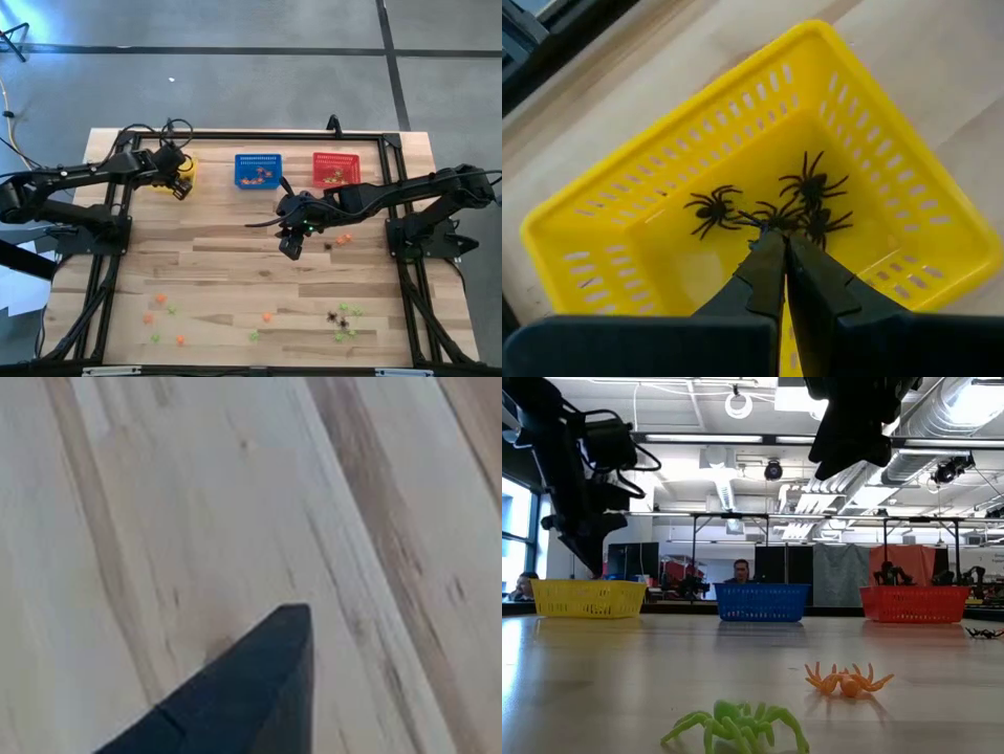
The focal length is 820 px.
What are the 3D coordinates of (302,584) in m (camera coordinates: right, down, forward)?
(0.019, 0.006, 0.290)

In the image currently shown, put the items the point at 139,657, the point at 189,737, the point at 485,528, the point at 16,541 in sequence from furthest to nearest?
the point at 16,541 → the point at 139,657 → the point at 485,528 → the point at 189,737

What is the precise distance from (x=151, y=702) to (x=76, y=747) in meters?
0.03

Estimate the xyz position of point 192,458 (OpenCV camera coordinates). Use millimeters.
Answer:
(-22, -41, 312)

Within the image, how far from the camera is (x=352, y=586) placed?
11.19 inches

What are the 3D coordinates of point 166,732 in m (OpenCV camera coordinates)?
(-0.007, 0.014, 0.072)

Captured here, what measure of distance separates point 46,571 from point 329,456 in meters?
0.12

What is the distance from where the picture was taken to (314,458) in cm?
29.6

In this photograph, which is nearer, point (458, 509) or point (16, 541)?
point (458, 509)

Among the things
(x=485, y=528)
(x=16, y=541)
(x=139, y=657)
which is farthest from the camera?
(x=16, y=541)

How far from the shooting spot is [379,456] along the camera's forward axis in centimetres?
28.8

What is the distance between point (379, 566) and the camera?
0.925 feet

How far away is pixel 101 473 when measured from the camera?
32.3 centimetres

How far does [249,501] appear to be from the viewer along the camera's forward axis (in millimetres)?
302

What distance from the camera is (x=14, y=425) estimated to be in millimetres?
340

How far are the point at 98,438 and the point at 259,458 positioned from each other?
0.07 m

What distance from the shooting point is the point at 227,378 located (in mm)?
313

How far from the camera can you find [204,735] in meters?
0.07

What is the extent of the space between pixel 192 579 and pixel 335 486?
0.204ft

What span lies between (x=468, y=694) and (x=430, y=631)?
0.02 meters

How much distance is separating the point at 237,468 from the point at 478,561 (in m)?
0.10

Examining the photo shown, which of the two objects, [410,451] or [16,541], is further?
[16,541]
